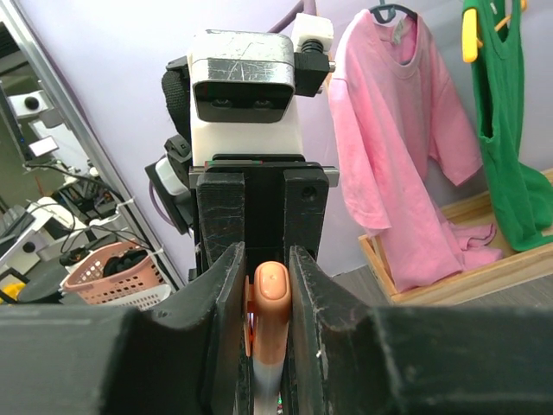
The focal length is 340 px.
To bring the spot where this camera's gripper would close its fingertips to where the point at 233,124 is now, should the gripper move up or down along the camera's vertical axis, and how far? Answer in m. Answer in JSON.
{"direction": "up", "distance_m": 0.061}

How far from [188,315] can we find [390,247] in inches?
19.85

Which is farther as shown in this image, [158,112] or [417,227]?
[158,112]

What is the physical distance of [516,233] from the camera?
1.831 feet

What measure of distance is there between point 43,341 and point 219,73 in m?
0.116

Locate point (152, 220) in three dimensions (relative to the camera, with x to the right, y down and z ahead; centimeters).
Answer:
(-26.7, 2.1, 75.9)

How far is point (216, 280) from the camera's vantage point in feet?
0.325

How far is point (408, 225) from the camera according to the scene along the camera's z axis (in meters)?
0.524

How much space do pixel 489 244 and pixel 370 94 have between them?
1.414 feet

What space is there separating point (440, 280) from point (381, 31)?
415 mm

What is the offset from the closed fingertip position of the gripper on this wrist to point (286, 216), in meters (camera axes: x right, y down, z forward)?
(0.009, -0.015, 0.013)

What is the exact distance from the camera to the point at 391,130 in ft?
1.556

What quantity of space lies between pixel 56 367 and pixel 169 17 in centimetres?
69.5

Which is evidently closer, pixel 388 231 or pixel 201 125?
pixel 201 125

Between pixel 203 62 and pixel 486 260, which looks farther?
pixel 486 260

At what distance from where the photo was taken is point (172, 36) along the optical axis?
61.4 centimetres

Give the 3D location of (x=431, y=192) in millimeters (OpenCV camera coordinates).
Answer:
(358, -43, 757)

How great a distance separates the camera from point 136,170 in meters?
0.714

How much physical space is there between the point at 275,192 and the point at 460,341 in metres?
0.141

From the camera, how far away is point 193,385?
0.062m

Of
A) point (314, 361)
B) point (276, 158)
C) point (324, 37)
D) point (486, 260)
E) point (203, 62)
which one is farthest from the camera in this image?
point (486, 260)

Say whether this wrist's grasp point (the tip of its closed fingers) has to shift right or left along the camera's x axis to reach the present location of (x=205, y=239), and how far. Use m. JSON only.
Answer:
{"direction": "left", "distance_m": 0.029}

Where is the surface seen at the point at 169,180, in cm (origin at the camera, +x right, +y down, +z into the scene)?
(-14.7, -4.5, 48.7)

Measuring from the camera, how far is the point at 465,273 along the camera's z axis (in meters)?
0.570

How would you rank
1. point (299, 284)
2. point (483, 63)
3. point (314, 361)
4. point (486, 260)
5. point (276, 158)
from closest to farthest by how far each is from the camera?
point (314, 361)
point (299, 284)
point (276, 158)
point (483, 63)
point (486, 260)

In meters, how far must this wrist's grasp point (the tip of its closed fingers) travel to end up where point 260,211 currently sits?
0.030

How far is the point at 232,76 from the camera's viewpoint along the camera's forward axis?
129 millimetres
